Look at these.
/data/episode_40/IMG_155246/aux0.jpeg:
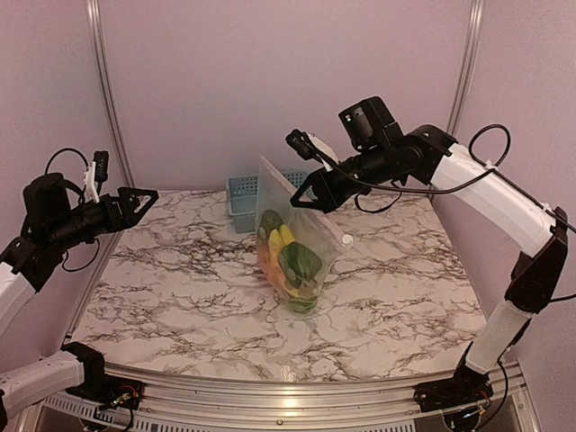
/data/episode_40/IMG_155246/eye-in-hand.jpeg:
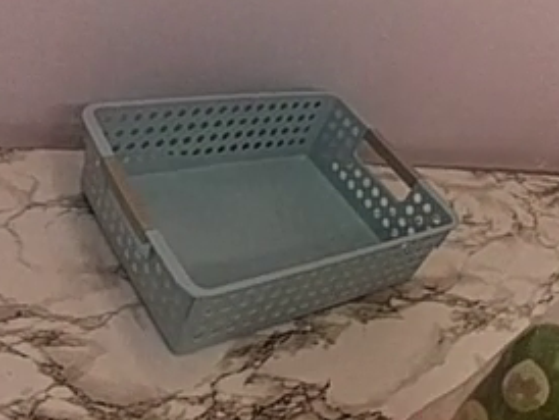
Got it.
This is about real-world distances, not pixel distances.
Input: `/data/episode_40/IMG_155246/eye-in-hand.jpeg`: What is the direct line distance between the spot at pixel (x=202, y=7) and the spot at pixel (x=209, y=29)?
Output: 0.025 m.
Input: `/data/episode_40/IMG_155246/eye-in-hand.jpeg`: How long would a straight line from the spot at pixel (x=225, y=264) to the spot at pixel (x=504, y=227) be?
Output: 0.385 m.
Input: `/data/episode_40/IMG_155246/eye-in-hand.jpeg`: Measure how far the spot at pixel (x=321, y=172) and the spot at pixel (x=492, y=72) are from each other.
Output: 0.251 m.
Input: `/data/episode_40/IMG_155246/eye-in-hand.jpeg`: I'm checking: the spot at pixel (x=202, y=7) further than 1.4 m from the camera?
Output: No.
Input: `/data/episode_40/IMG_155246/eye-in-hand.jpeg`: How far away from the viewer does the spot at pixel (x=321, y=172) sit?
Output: 0.743 m.
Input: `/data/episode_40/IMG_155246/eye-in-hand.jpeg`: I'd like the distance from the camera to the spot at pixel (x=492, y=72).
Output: 0.795 m.
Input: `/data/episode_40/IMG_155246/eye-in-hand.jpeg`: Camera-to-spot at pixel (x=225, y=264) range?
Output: 0.595 m.
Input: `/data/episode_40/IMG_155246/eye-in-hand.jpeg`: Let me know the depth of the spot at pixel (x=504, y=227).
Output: 0.806 m.
